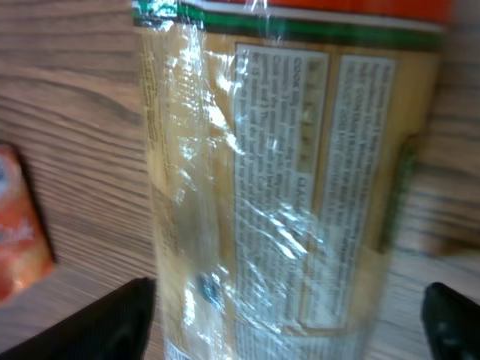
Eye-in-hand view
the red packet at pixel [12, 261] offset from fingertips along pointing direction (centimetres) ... 6
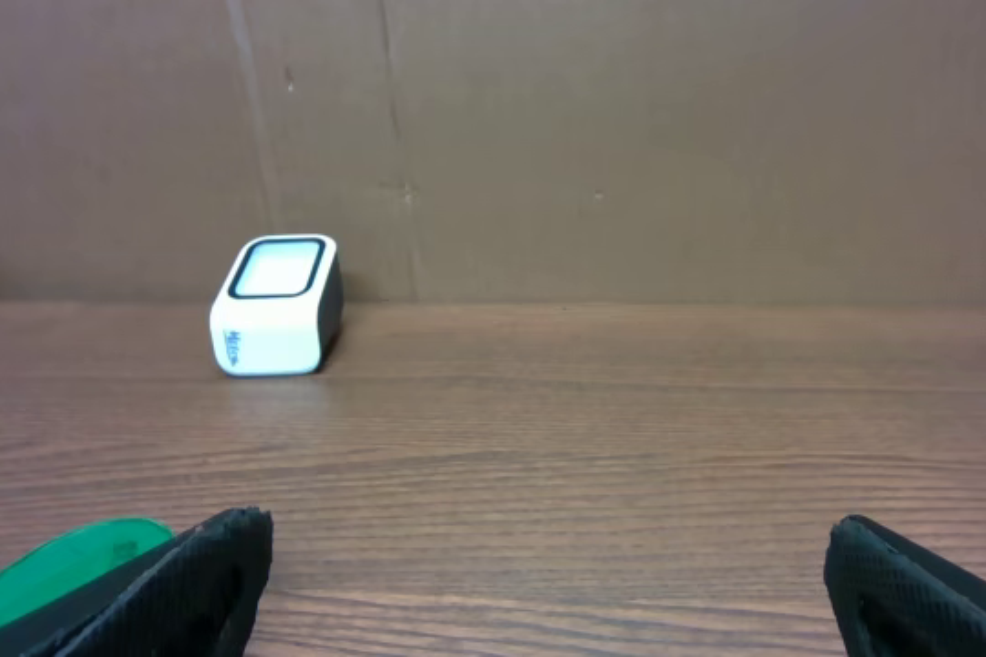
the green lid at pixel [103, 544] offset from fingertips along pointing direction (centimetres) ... 10
